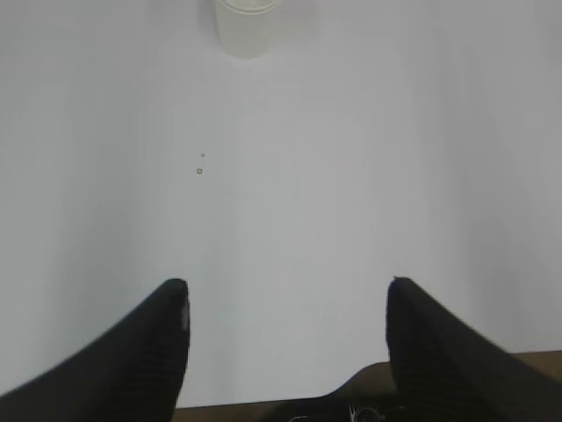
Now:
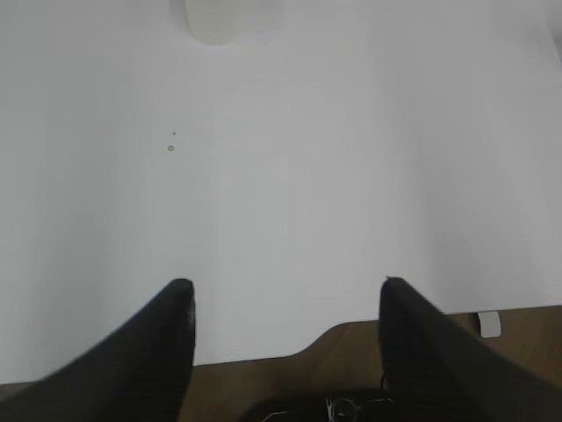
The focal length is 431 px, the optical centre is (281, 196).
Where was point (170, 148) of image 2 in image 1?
[199, 171]
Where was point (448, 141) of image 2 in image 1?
[494, 163]
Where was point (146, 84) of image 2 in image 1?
[174, 102]
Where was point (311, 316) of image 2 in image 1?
[343, 355]
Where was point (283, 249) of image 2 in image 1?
[314, 281]
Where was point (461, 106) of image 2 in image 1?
[509, 124]
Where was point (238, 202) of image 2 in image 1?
[268, 230]
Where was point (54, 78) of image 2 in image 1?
[81, 95]
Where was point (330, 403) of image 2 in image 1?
[353, 412]
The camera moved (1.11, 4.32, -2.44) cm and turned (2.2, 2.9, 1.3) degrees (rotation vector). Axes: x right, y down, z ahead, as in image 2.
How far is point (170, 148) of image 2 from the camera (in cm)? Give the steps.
Match in image 1: (199, 171)
Lens distortion: small
Without the rotation = (199, 171) rotated by (-2.2, -2.9, -1.3) degrees = (176, 190)
Shift in y = 190 - 148 = 42 px
Pixels from centre = 190 - 196 = -6 px
Depth = (focal length · move down - pixels from centre · move ahead) / shift = (431 · 4.32 - (-6) · (-2.44)) / 42 = (1861.92 - 14.64) / 42 = 1847.28 / 42 = 44.0 cm
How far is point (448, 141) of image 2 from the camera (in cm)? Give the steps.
Match in image 1: (494, 163)
Lens distortion: small
Without the rotation = (494, 163) rotated by (-2.2, -2.9, -1.3) degrees = (466, 176)
Shift in y = 176 - 141 = 35 px
Pixels from centre = 176 - 196 = -20 px
Depth = (focal length · move down - pixels from centre · move ahead) / shift = (431 · 4.32 - (-20) · (-2.44)) / 35 = (1861.92 - 48.8) / 35 = 1813.12 / 35 = 51.8 cm
